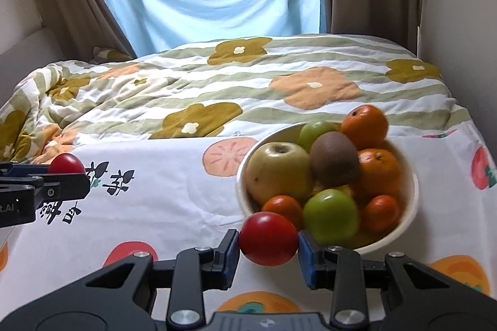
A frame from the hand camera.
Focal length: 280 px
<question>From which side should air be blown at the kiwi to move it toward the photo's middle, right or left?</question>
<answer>Right</answer>
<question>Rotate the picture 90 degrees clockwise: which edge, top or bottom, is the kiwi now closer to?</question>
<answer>Bottom</answer>
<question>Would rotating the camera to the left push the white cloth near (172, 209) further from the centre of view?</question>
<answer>No</answer>
